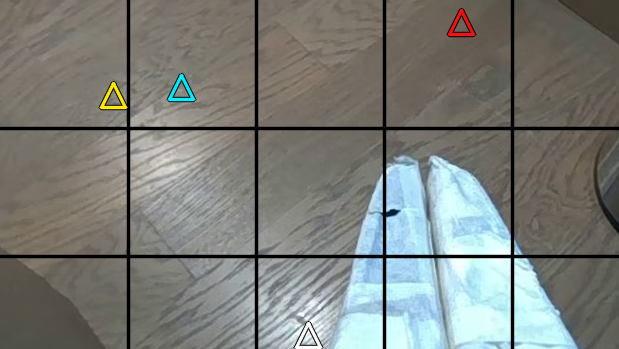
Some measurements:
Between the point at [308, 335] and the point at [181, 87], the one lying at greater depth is the point at [181, 87].
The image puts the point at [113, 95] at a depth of 95 cm.
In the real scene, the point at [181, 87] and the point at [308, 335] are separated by 42 cm, point to point.
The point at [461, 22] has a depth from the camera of 96 cm.
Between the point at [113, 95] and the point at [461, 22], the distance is 52 cm.
